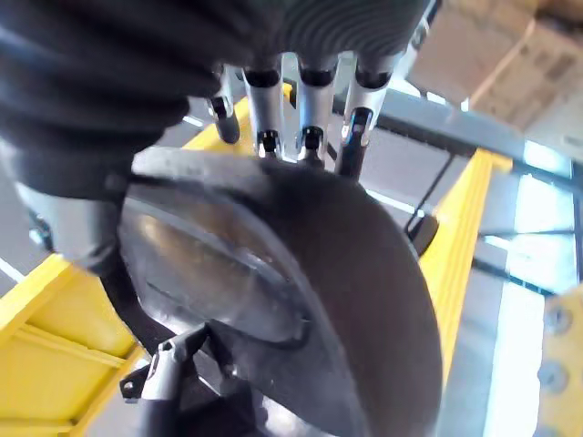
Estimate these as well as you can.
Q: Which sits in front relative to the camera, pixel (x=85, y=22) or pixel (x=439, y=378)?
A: pixel (x=85, y=22)
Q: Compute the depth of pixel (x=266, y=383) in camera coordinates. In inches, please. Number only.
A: 10.5
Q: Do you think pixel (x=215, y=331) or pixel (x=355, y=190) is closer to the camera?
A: pixel (x=355, y=190)
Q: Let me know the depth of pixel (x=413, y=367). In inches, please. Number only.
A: 3.5
